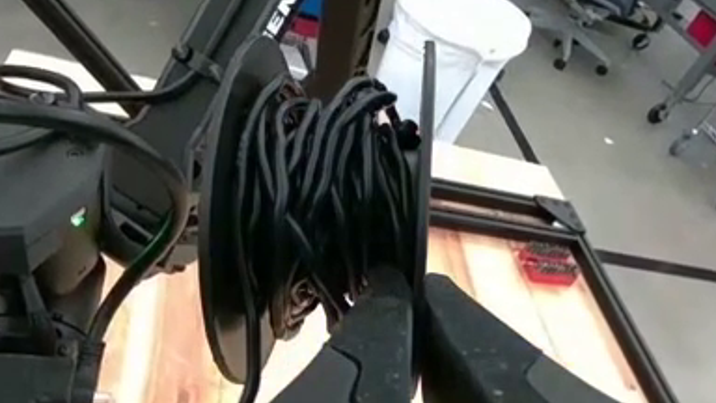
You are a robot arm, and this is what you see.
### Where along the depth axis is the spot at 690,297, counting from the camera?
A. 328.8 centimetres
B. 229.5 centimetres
B

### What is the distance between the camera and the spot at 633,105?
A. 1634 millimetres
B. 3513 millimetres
B

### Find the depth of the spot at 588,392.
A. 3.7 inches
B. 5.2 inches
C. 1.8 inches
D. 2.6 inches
D

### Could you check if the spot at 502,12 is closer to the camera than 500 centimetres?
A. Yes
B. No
A

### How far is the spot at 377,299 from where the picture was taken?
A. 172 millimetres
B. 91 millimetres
B

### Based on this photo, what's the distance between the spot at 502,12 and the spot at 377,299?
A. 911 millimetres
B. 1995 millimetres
B

